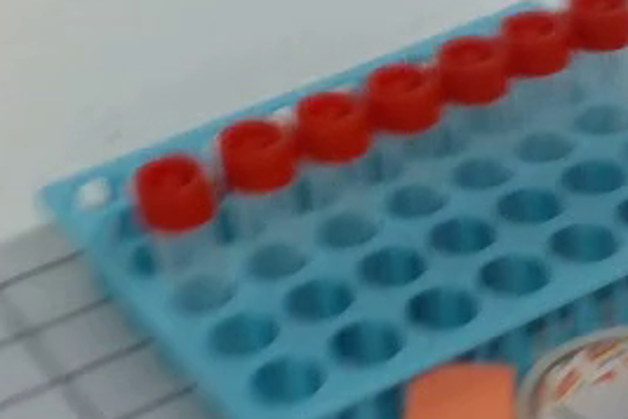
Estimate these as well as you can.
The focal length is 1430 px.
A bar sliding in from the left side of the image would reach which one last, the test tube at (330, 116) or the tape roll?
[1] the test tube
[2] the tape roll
[2]
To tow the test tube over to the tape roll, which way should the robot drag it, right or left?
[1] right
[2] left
[1]
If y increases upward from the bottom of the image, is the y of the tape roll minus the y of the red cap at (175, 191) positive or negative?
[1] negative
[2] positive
[1]
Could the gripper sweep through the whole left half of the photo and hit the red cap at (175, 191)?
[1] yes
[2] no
[1]
